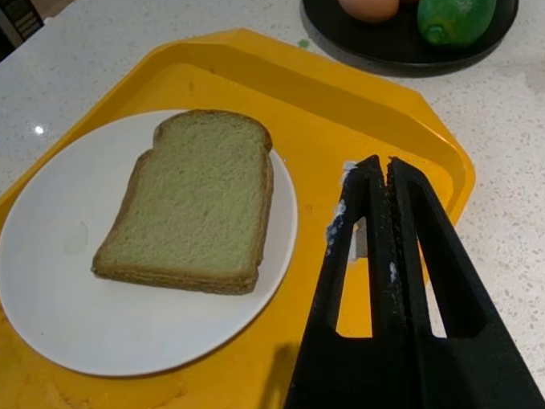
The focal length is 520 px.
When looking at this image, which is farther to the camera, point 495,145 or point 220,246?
point 495,145

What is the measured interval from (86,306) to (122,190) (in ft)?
0.295

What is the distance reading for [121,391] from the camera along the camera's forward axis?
335 millimetres

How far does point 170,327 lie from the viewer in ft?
1.120

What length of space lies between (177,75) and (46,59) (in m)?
0.132

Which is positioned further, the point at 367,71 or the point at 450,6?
the point at 367,71

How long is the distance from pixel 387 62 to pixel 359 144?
0.083 meters

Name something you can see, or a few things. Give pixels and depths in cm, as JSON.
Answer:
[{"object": "yellow tray", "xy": [335, 90], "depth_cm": 41.3}]

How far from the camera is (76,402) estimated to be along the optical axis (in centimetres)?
33.5

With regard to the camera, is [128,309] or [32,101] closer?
[128,309]

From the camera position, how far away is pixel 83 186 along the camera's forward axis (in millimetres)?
406

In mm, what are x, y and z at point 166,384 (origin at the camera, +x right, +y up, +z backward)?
(-65, -112, -333)

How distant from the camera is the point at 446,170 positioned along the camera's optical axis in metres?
0.391

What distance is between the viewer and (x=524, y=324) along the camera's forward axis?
0.324m

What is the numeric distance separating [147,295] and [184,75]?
0.209m

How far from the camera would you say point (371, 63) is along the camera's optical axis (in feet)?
1.511

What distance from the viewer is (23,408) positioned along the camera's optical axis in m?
0.337

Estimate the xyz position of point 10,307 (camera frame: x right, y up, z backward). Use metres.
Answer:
(-0.167, -0.066, -0.355)
